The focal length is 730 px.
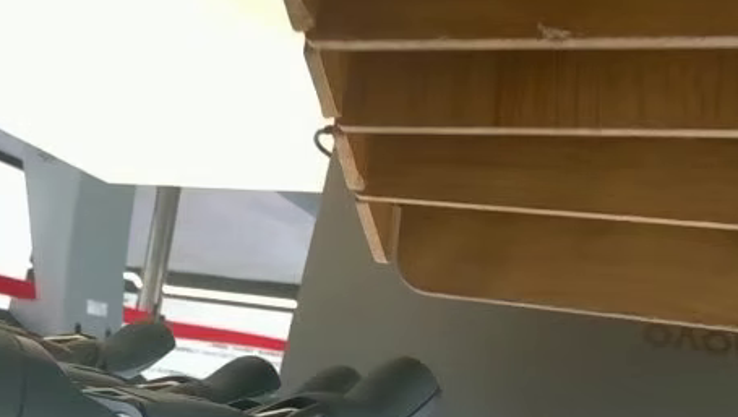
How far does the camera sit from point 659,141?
7.26 inches

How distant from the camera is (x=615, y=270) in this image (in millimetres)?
207

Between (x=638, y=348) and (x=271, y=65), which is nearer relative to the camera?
(x=638, y=348)

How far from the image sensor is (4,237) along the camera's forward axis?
3.927 meters

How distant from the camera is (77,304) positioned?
1.512m

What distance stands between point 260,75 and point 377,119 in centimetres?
27.9

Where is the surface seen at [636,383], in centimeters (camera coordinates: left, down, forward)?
(-10.6, 7.1, 31.2)

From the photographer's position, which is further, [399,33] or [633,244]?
[633,244]

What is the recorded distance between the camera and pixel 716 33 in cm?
13.7

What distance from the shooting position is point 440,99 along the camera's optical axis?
0.173 meters

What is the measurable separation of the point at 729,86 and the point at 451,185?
64 millimetres

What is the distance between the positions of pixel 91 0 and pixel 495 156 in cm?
26.6

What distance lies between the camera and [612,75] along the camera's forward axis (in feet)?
0.545

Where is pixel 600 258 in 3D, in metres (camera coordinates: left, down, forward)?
(-0.062, 0.014, 0.208)

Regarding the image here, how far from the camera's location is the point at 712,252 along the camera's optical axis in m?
0.203

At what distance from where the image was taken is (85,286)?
153.5cm

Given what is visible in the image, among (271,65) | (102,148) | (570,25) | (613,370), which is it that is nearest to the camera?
(570,25)

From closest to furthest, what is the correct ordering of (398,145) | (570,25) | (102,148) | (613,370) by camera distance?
(570,25), (398,145), (613,370), (102,148)

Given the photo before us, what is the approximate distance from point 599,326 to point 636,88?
180 mm

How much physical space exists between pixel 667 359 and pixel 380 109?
0.655ft

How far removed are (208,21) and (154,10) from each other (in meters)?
0.029

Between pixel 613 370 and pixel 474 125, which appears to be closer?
pixel 474 125

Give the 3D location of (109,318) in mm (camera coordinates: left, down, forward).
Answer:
(597, 255, 1595)
